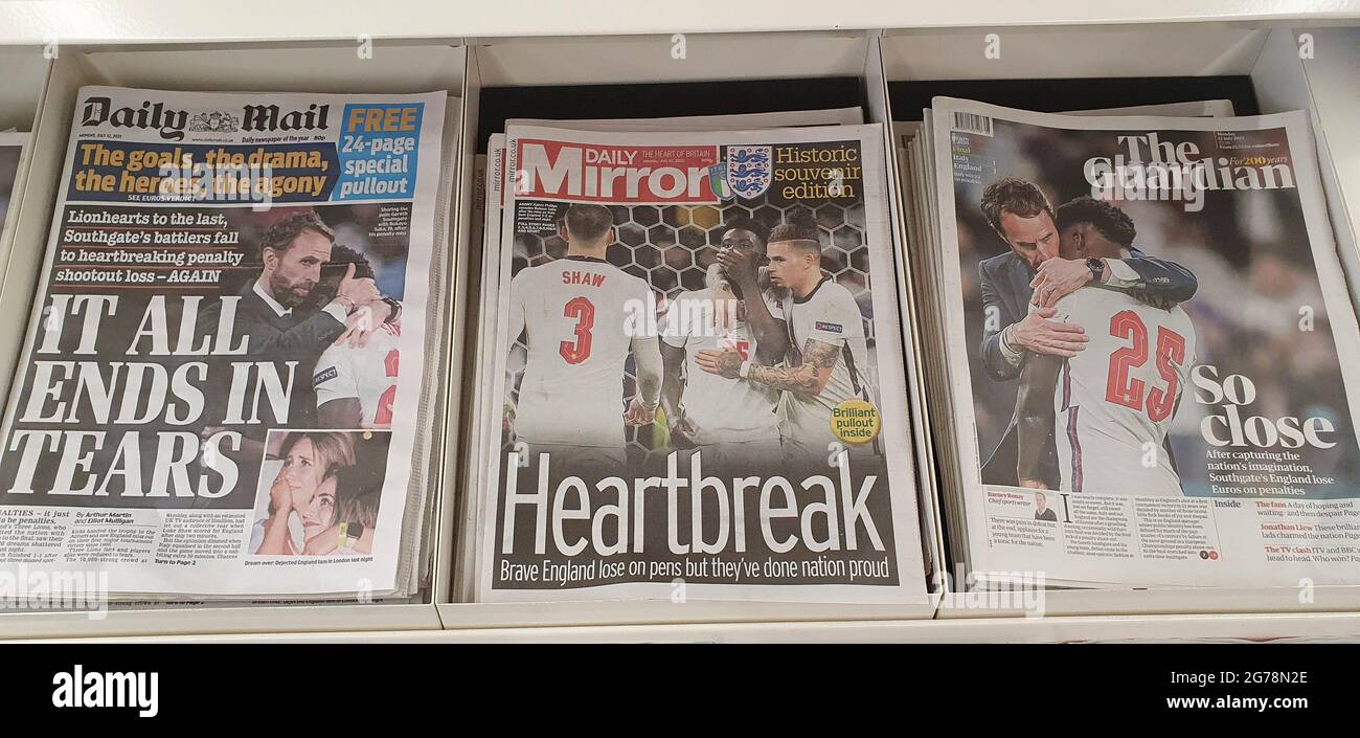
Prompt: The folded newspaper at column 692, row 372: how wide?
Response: ~30.1 cm

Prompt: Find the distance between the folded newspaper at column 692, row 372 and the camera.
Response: ~94.0 cm

